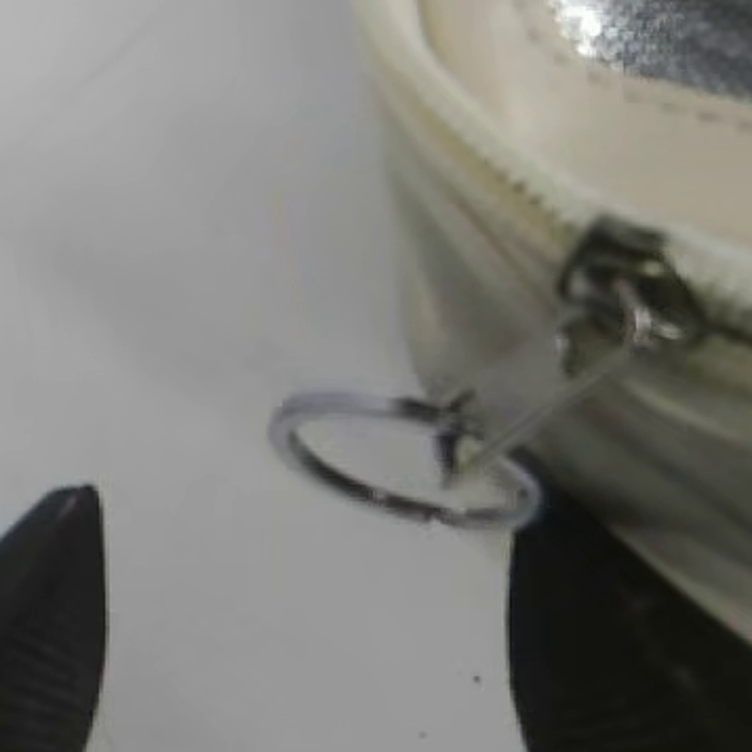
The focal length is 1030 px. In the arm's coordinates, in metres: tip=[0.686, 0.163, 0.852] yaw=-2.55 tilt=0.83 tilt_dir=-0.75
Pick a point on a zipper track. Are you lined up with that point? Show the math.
Zipper track: at (704, 274)
Where the gripper would land, going straight down: (415, 651)
Offset right in the image ≈ 0.041 m
Offset up in the image ≈ 0.017 m
Image right, in the arm's axes = (cos(yaw), sin(yaw)) = (cos(-2.55), sin(-2.55)) = (-0.830, -0.558)
Image up, in the arm's axes = (-sin(yaw), cos(yaw)) = (0.558, -0.830)
Move = offset right · image right + offset up · image up = 0.041 · (-0.830, -0.558) + 0.017 · (0.558, -0.830) = (-0.025, -0.037) m
Goal = tip + move = (0.686, 0.163) + (-0.025, -0.037) = (0.661, 0.126) m
Distance to move = √((-0.025)² + (-0.037)²) = 0.045 m
Lined up (within 0.02 m)? 0.045 ≥ 0.02, so no
